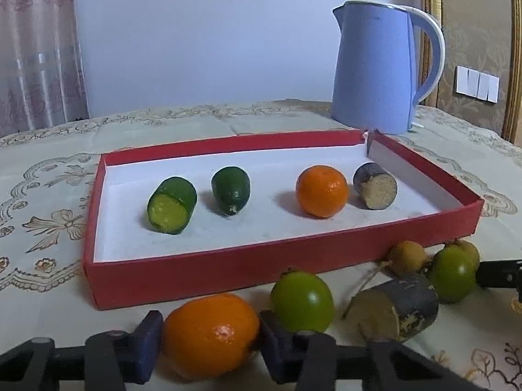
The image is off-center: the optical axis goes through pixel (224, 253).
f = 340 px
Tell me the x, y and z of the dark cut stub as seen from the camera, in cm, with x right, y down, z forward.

[8.6, 3.5, 14.1]

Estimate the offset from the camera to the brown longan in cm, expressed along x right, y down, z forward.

[12.7, 1.4, 19.5]

